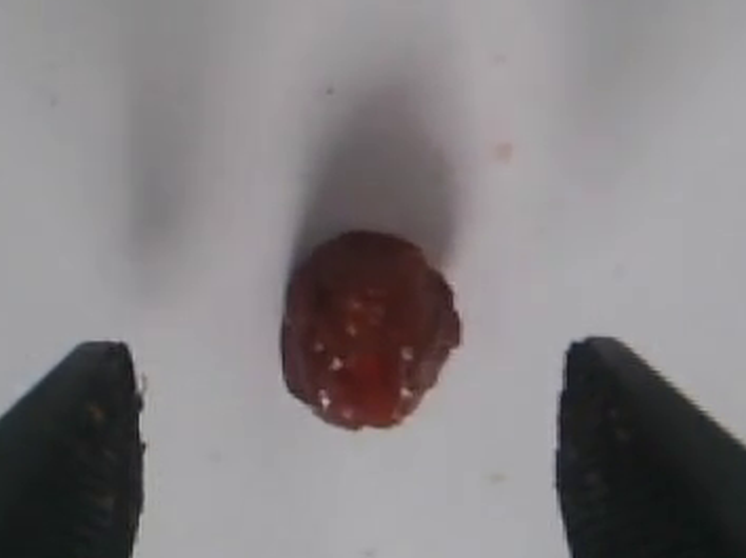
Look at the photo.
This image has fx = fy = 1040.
In the pointing direction, the distance still to close between the jaws and the date is 6 millimetres.
To aim the arm at the date, jog it 2 millimetres to the right and 8 millimetres up.
